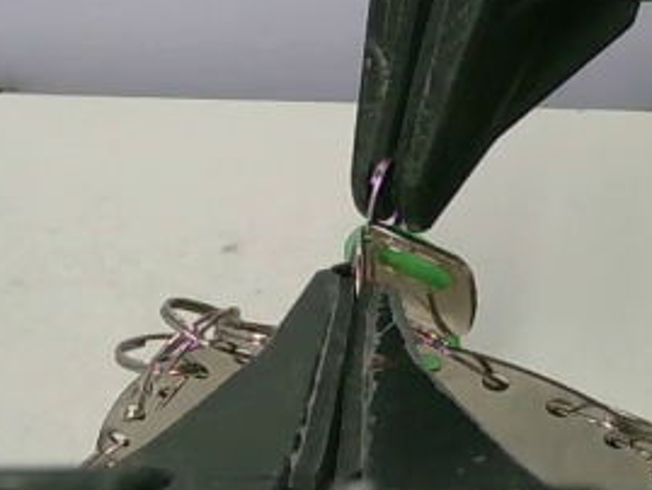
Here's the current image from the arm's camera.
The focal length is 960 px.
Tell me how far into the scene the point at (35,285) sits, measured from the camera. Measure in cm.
around 63.7 centimetres
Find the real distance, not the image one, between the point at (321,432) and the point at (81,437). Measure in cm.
around 45.8 centimetres
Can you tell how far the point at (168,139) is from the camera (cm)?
around 75.6 centimetres
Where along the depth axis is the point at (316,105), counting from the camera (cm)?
around 75.9 centimetres
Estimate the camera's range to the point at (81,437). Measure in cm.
around 52.0 centimetres
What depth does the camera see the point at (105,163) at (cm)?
around 74.2 centimetres
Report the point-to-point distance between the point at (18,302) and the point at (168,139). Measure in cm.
around 19.0 centimetres
